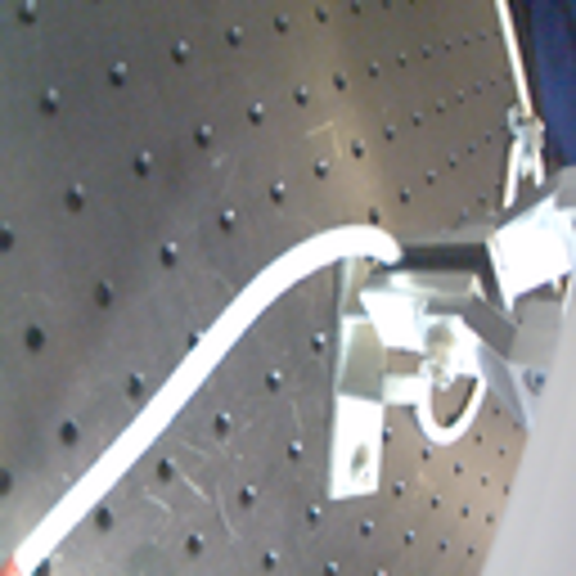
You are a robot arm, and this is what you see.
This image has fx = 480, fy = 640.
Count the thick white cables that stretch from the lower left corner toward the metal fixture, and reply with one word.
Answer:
One
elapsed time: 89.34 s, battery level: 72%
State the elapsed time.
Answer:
89.34 s
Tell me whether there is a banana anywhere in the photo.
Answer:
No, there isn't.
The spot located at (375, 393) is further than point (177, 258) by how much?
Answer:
roughly 2.5 cm
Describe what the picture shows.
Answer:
A thick white cable curves across a dark metal surface dotted with rows of holes, beside a shiny metal bracket and fixture.
